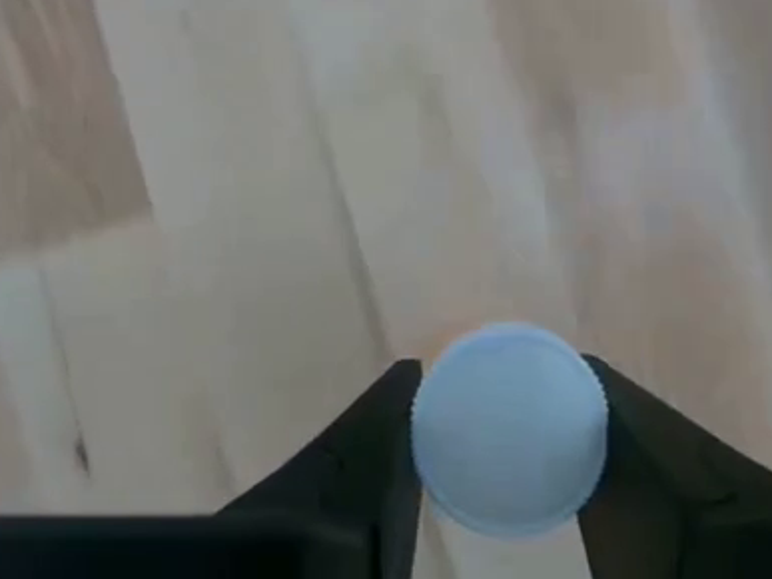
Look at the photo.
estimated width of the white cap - 2.5 centimeters
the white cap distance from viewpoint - 8.6 centimeters
